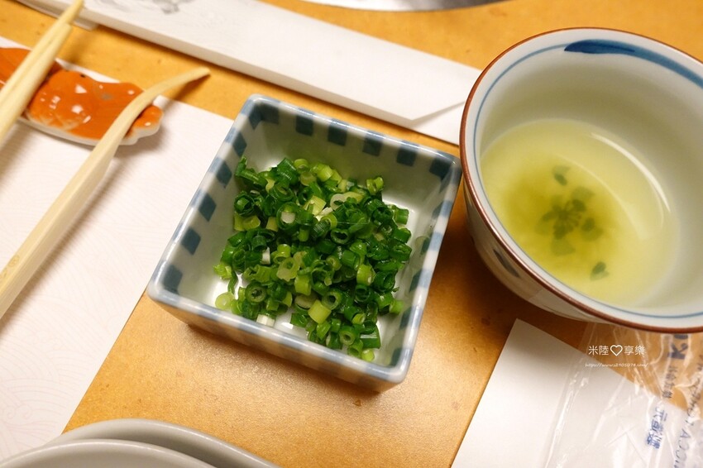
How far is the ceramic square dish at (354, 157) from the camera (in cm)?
16.5
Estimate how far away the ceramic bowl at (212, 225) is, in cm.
16.5
